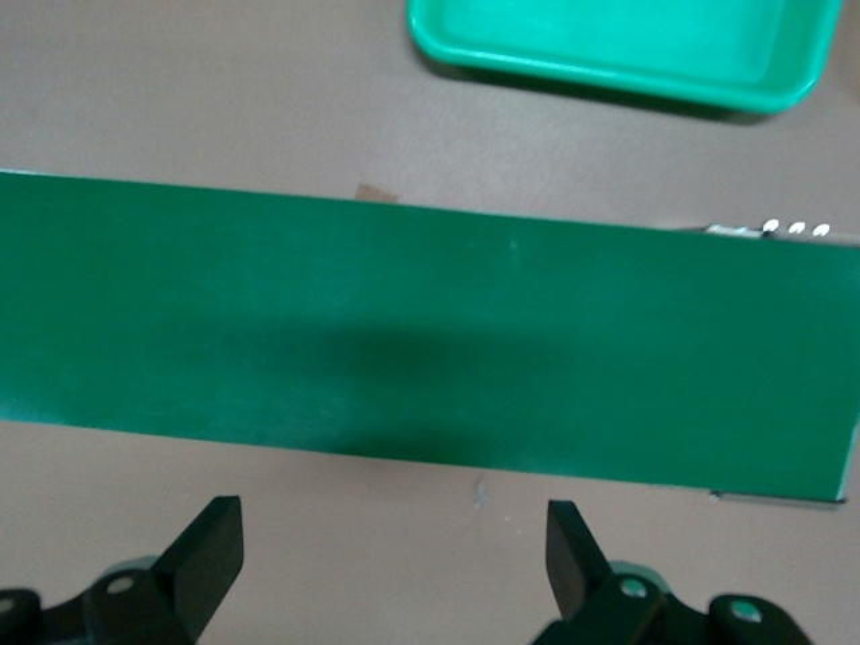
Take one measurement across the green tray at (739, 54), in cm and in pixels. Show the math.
True size ≈ 23.6 cm
Edges: (432, 56), (825, 56)
Size in pixels = 825 − 432 = 393 px
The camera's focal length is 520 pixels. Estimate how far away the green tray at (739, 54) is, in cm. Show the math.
Depth = focal length × true size ÷ size in pixels = 520 × 23.6 ÷ 393 = 31.2 cm
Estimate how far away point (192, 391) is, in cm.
30.6
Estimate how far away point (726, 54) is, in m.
0.330
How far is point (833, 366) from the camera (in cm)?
29.5
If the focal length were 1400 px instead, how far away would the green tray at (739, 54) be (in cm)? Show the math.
Depth = focal length × true size ÷ size in pixels = 1400 × 23.6 ÷ 393 = 84.1 cm
